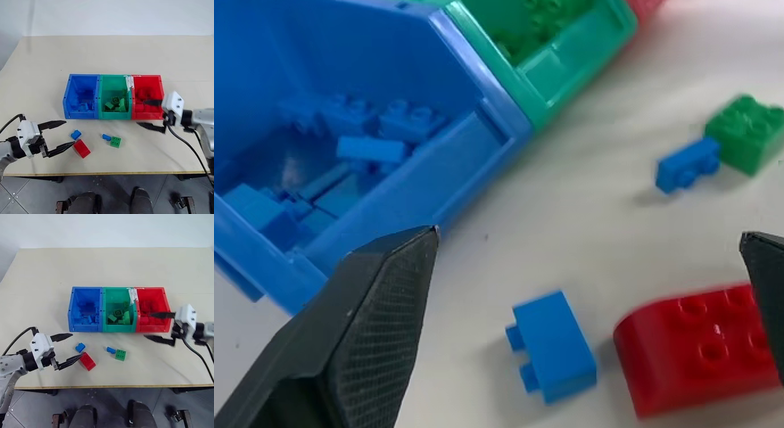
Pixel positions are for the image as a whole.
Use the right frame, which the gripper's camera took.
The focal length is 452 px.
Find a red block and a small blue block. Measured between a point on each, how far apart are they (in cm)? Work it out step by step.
Red block: at (701, 346), depth: about 13.5 cm
Small blue block: at (553, 346), depth: about 14.7 cm
Offset across the image: about 4.5 cm
Depth offset = 14.7 - 13.5 = 1.2 cm
Distance = sqrt(offset across the image^2 + depth offset^2) = sqrt(4.5^2 + 1.2^2) = 4.7 cm
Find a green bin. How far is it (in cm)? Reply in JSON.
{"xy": [577, 51], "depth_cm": 24.2}
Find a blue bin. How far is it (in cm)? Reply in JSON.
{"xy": [402, 176], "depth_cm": 16.6}
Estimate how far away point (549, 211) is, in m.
0.209
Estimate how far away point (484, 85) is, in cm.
19.4
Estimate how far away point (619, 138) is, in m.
0.242
